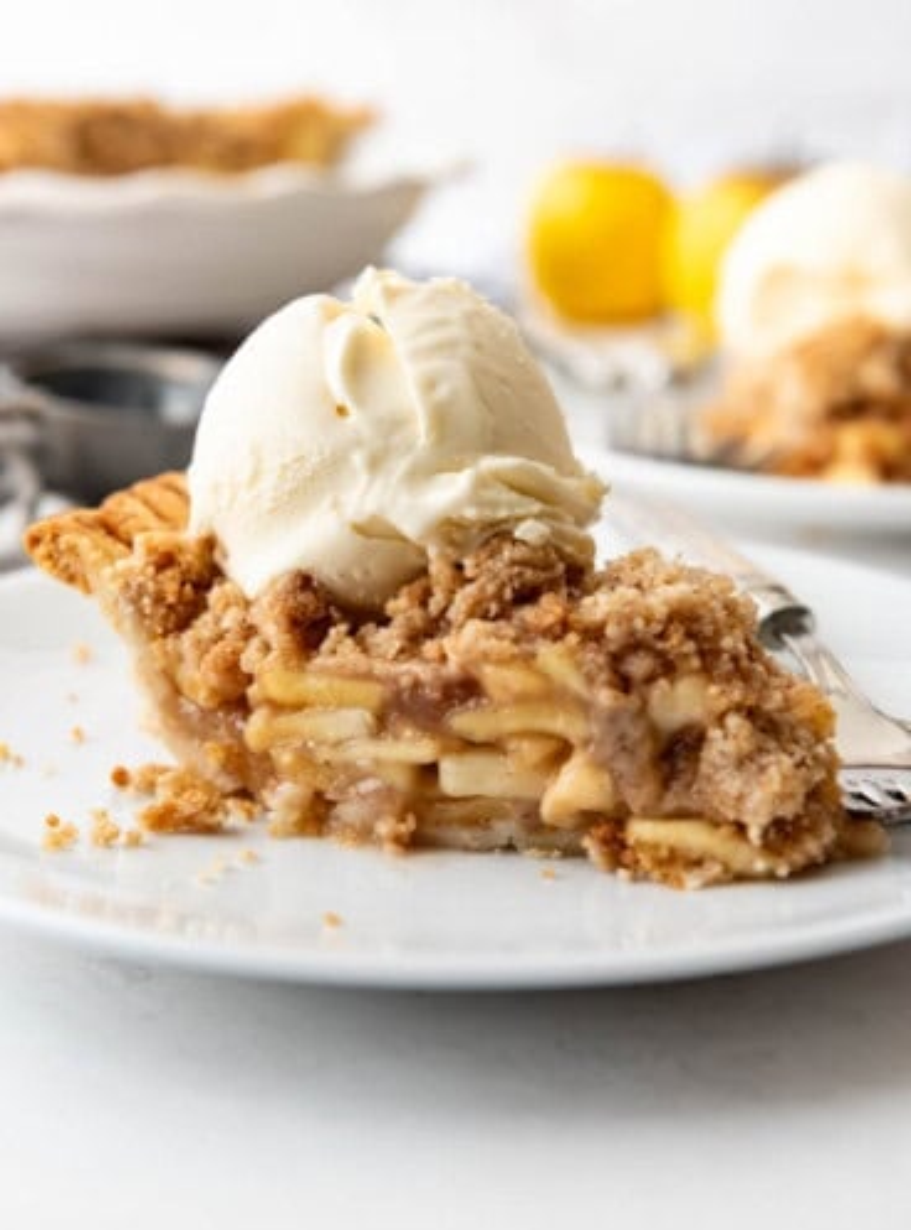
depth to the lemon seen at (597, 241): 1.085m
nearer item, the spot at pixel (58, 417) vs the scoop of vanilla ice cream seen at (382, 439): The scoop of vanilla ice cream seen at (382, 439)
the spot at pixel (862, 1057) observed depth: 0.538m
depth reading for the spot at pixel (630, 968): 0.522m
the spot at pixel (642, 570) distance to camera: 0.596m
estimated 3D distance, the spot at pixel (58, 417) to the scoop of vanilla ice cream seen at (382, 439): 0.209m
point-to-point distance the lemon seen at (597, 241)–the spot at pixel (630, 968): 0.590m
